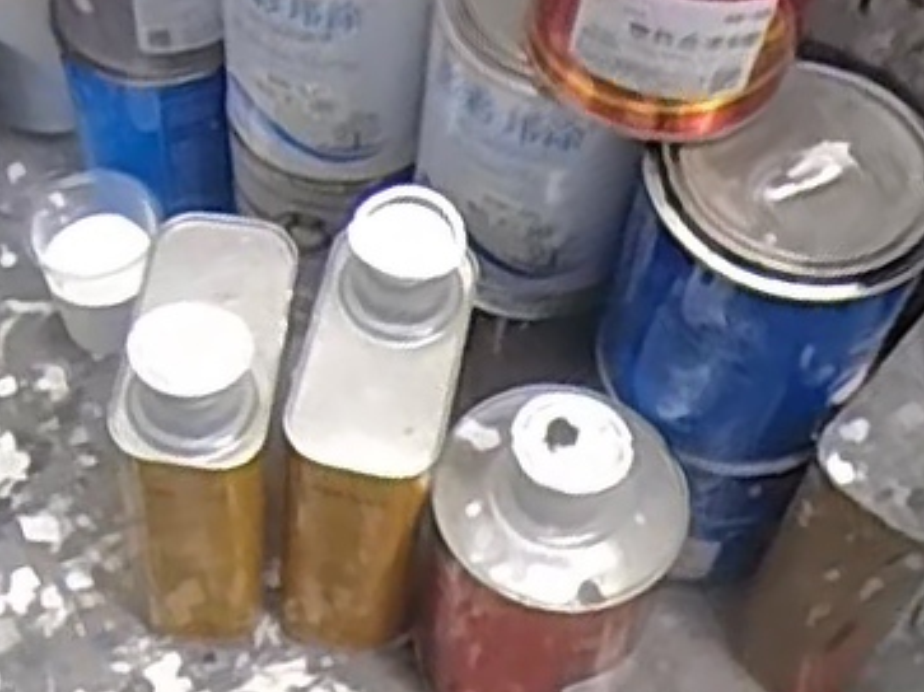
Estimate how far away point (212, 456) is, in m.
0.634
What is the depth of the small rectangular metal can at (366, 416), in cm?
67.0
